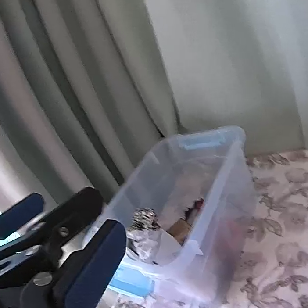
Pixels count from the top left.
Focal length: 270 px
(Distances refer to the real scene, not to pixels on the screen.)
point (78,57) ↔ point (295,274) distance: 562 mm.
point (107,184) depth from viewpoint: 593 mm.
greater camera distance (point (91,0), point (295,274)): Point (91,0).
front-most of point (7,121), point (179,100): Point (7,121).
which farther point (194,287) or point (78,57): Point (78,57).
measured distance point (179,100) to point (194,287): 382 mm.
